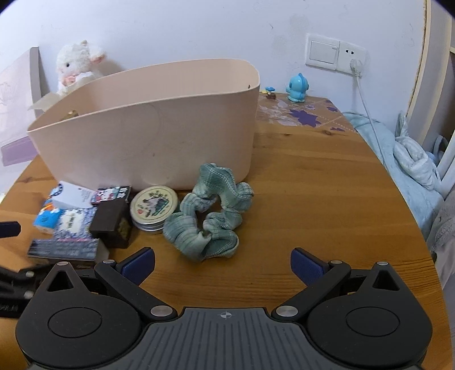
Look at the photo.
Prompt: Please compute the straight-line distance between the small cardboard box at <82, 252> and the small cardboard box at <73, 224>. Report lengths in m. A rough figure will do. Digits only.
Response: 0.05

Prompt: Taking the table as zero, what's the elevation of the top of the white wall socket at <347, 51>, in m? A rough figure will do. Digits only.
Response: 0.16

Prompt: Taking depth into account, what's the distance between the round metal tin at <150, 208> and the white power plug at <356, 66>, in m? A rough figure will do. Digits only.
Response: 0.57

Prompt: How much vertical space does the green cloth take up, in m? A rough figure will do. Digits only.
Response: 0.06

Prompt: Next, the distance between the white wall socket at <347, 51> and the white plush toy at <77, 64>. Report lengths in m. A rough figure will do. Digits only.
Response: 0.66

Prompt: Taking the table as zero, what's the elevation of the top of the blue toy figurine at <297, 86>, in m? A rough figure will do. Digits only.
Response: 0.06

